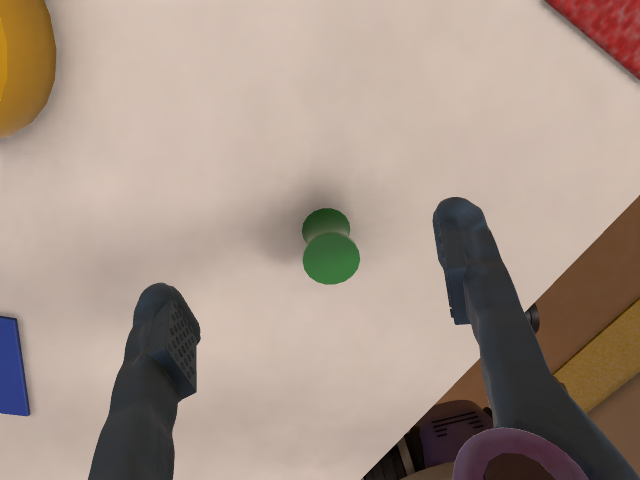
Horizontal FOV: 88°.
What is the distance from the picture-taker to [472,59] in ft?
0.513

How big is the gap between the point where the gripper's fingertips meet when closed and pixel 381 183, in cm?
7.3

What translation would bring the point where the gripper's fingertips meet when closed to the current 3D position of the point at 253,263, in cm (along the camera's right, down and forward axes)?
(-3.5, 0.2, 6.4)

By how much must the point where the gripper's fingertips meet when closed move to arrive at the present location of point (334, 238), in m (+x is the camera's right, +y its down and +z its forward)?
(0.011, -0.013, 0.021)

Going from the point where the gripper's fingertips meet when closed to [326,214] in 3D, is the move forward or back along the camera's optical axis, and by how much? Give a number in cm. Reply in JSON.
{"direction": "forward", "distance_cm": 4.8}

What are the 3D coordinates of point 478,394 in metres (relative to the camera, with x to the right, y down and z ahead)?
(0.647, 0.631, 1.367)

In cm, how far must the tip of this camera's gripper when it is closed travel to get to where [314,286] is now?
7.6

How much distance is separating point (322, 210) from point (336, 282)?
4.2 cm

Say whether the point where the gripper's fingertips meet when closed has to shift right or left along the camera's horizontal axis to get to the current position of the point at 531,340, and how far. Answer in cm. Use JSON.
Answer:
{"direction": "right", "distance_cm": 4.8}

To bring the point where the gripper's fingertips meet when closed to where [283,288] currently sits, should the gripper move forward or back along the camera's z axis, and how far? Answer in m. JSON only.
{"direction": "forward", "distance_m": 0.073}

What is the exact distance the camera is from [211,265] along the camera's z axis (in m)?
0.198

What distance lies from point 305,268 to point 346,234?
29mm

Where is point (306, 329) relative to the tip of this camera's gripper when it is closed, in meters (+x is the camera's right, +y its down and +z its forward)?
(-0.004, 0.048, 0.089)

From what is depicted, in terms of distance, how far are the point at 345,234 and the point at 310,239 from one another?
0.067 ft

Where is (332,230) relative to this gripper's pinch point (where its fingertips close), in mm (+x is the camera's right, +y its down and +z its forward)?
(11, -17, 32)

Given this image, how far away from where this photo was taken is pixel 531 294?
0.222m

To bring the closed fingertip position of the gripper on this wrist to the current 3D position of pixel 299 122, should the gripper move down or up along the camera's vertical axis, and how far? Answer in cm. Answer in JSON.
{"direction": "up", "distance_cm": 7.0}

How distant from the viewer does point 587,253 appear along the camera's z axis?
3.554 feet

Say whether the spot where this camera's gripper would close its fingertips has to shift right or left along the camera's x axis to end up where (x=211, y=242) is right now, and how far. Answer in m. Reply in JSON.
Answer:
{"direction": "left", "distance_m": 0.057}

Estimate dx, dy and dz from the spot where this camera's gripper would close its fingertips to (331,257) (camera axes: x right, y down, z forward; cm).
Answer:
(1.0, -0.4, 2.6)
